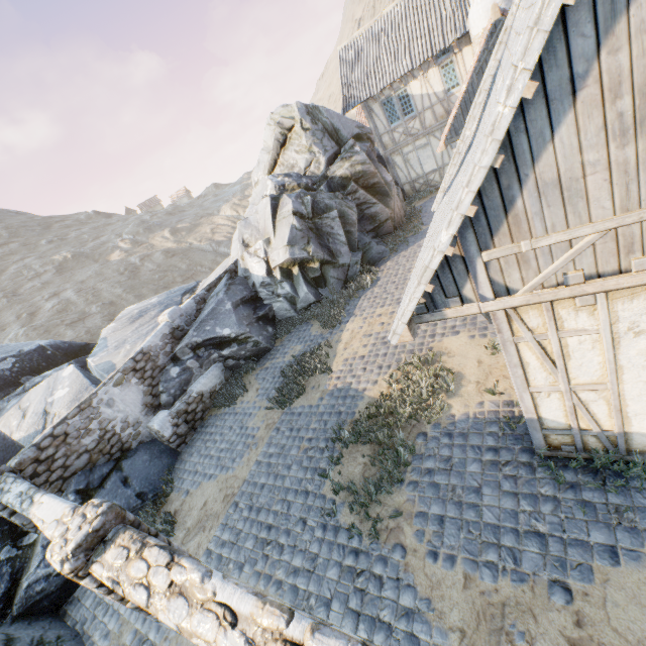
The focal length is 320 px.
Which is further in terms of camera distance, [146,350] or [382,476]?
[146,350]

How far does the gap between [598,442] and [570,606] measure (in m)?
2.00

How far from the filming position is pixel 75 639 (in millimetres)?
6402

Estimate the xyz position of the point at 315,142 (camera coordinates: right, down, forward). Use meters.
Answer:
(-0.34, -8.13, 14.58)

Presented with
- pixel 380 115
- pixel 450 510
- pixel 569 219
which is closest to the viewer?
pixel 569 219

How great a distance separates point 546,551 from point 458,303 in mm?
3402

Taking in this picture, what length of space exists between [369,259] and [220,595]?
42.7 feet

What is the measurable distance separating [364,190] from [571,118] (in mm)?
13571

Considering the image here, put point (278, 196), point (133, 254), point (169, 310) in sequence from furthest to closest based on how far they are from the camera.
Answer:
point (133, 254) → point (278, 196) → point (169, 310)

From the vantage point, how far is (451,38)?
46.4 feet

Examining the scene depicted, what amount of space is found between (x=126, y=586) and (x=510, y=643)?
4.16 meters

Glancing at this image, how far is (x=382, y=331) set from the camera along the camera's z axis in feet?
32.3

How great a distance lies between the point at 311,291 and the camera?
1340cm

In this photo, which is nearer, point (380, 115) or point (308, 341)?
point (308, 341)

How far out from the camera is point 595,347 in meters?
3.60

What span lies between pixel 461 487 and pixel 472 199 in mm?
4493

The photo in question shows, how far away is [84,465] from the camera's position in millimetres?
8711

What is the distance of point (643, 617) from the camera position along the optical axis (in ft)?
10.9

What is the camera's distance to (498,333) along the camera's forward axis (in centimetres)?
391

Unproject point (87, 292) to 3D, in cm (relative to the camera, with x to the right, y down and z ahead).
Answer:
(-3140, -410, 4303)

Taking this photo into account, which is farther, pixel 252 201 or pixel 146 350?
pixel 252 201

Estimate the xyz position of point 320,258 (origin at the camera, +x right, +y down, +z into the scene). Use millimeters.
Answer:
(-105, -2659, 13398)

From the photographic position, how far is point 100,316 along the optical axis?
36.9 meters
